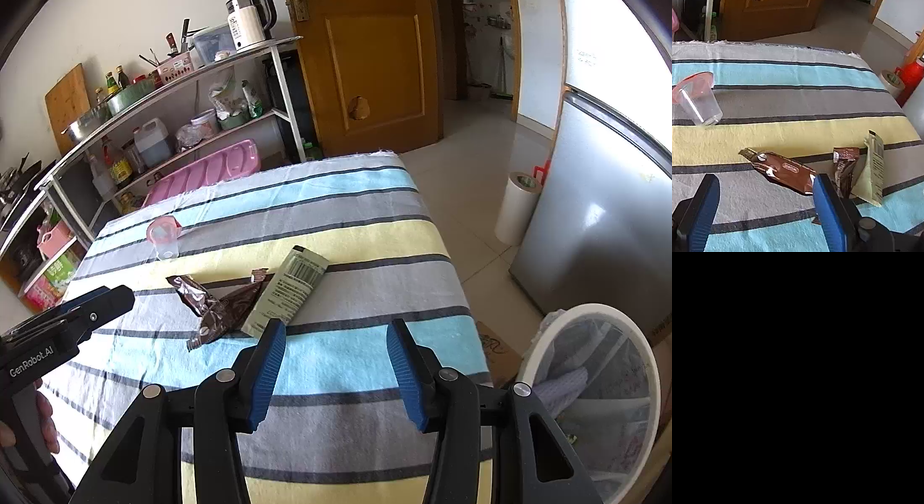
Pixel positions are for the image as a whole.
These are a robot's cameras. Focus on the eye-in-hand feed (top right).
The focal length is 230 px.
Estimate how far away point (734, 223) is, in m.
0.160
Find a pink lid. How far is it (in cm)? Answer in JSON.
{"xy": [704, 79], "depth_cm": 20.7}
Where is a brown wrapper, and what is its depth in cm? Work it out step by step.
Position in the image: (781, 169)
Endpoints: (771, 183), (782, 156)
Size in pixels = √((782 - 771)² + (183 - 156)²) = 29 px
True size ≈ 2.5 cm
Depth = focal length × true size / size in pixels = 230 × 2.5 / 29 = 19.8 cm
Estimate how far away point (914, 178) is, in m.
0.223
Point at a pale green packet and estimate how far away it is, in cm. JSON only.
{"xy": [873, 171], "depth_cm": 20.0}
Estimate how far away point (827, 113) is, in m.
0.265
